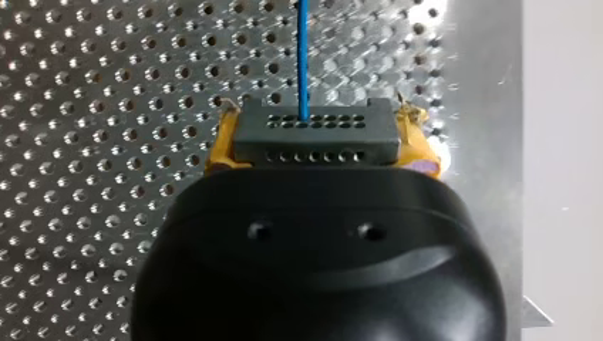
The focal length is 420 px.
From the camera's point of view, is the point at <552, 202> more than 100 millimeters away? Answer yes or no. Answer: Yes.
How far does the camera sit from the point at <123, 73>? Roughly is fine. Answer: About 289 millimeters.
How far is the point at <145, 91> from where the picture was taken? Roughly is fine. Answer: About 290 millimeters.
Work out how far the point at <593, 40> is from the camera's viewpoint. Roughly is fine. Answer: About 296 millimeters.
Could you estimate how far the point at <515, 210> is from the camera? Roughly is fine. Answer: About 310 millimeters.
